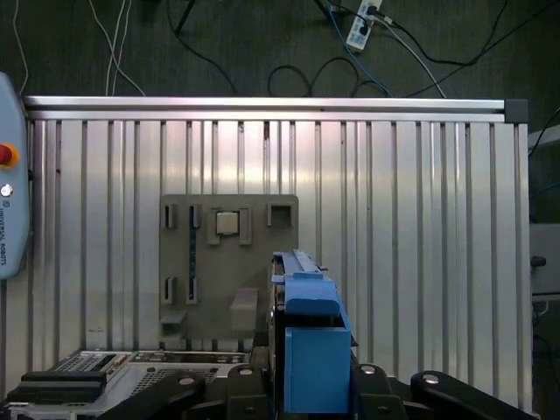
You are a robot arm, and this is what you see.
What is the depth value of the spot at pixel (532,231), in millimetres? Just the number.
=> 1021
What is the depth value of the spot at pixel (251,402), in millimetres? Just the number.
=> 93
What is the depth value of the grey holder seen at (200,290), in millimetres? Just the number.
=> 522
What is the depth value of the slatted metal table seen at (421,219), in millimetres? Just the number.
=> 544
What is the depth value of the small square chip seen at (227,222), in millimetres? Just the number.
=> 517
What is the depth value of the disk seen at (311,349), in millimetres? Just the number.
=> 110
